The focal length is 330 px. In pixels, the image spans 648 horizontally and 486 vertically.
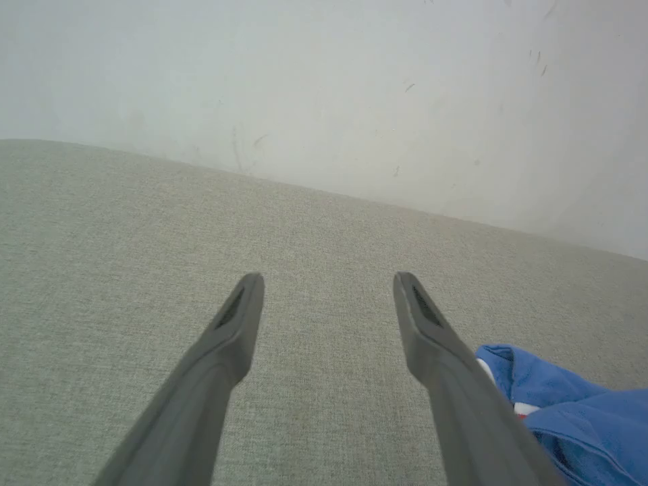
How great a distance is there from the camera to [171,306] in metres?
0.225

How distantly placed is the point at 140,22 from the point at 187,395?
54.0cm

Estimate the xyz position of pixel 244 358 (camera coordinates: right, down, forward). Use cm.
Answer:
(-2.0, 2.9, 8.2)

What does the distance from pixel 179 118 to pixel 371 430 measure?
1.685 ft

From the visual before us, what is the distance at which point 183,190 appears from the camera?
355mm

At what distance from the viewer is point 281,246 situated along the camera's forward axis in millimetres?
301

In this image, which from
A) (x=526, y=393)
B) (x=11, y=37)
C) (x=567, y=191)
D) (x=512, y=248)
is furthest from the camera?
(x=567, y=191)

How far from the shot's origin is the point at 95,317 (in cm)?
20.9

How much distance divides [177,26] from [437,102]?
37.2 cm

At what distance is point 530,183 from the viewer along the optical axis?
569 millimetres

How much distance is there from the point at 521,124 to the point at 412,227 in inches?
11.33

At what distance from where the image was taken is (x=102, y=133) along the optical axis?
538mm

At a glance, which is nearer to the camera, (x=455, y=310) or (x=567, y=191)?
(x=455, y=310)

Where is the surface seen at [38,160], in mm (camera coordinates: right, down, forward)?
(-301, -87, 358)

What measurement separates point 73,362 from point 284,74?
0.432 m

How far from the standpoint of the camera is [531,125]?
509 mm

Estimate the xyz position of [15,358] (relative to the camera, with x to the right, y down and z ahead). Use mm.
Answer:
(-170, 63, 181)

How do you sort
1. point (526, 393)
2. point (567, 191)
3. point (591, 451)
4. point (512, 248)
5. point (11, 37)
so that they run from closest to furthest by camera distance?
point (591, 451) → point (526, 393) → point (512, 248) → point (11, 37) → point (567, 191)

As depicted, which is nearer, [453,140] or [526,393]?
[526,393]

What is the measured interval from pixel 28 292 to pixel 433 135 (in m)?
0.518

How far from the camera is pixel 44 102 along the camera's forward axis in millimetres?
510

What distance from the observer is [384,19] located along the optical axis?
434 millimetres

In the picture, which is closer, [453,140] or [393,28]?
[393,28]
